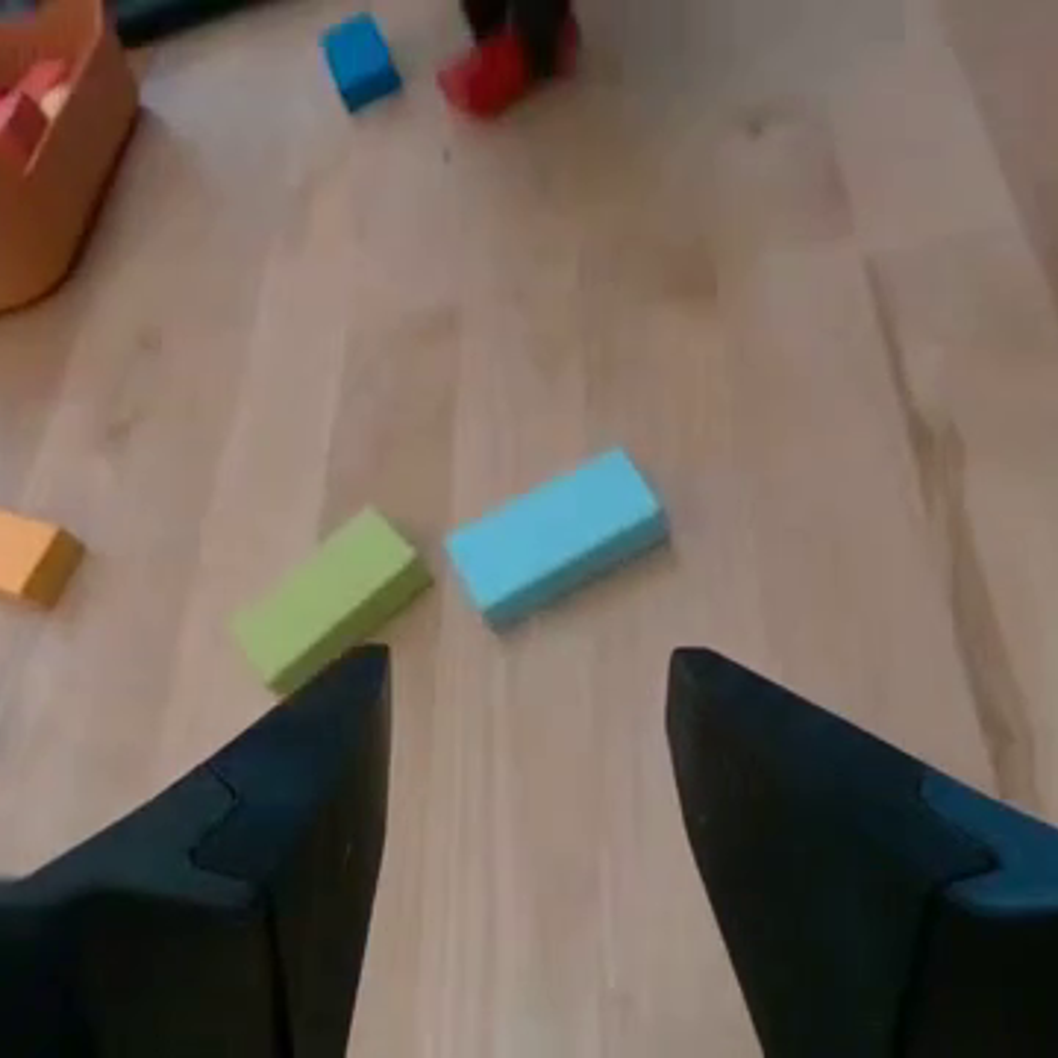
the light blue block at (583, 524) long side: 6.0 cm
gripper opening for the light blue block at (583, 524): 3.1 cm
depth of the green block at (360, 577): 29.3 cm
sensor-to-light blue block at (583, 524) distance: 27.5 cm
